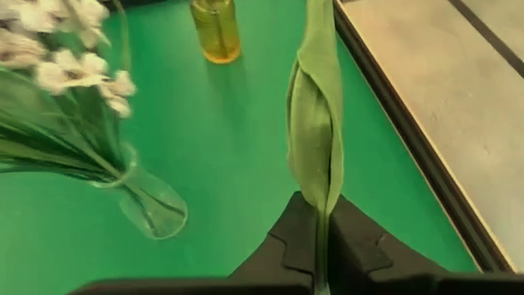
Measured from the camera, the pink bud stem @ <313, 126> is 0.091 m away.
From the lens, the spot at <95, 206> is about 0.423 m away.
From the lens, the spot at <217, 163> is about 0.444 m away.
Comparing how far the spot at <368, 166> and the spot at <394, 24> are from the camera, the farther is the spot at <394, 24>.
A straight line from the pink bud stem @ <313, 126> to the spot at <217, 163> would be 0.362 m long.
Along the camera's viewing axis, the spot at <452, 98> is 1.476 m out.
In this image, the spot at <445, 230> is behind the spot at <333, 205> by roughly 0.288 m.
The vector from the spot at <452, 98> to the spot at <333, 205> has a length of 1.650 m.
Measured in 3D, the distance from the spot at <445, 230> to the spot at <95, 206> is 0.431 m.
